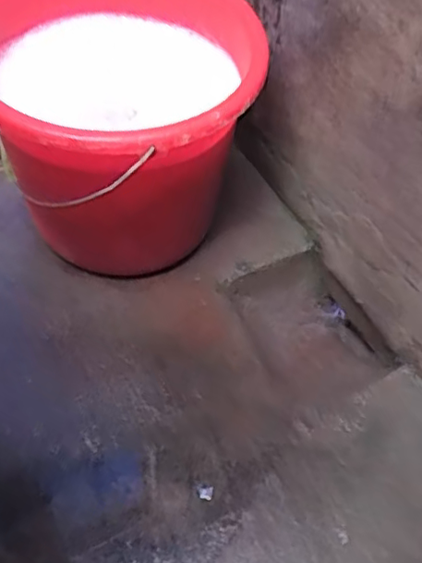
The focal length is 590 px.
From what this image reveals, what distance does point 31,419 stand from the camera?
694 mm

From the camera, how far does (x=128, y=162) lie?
22.07 inches

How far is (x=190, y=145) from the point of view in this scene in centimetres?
57.5

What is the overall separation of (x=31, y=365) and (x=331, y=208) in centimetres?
43.9

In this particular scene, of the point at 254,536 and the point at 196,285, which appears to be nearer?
the point at 254,536

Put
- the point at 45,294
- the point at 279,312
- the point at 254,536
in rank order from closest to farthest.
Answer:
the point at 254,536, the point at 45,294, the point at 279,312

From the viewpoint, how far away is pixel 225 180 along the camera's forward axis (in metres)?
0.94

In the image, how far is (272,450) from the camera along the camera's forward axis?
689mm

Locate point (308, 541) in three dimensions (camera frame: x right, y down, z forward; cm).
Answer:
(10.5, 28.0, 62.3)

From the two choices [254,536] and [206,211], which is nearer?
[254,536]

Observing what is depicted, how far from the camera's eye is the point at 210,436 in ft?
2.27

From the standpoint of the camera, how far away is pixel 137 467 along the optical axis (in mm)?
666

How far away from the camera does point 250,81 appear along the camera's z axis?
0.67 m

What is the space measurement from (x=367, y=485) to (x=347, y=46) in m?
0.49

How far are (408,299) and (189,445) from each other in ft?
1.04

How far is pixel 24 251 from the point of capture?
0.81 metres

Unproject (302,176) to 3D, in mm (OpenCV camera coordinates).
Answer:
(128, -147, 829)

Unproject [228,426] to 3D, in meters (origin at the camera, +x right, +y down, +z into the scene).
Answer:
(0.021, 0.174, 0.702)

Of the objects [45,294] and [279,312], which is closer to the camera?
[45,294]

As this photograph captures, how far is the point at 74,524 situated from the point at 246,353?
29.3cm

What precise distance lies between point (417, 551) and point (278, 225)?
0.47 metres

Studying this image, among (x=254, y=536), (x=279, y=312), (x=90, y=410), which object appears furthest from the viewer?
(x=279, y=312)

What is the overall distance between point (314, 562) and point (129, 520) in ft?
0.66
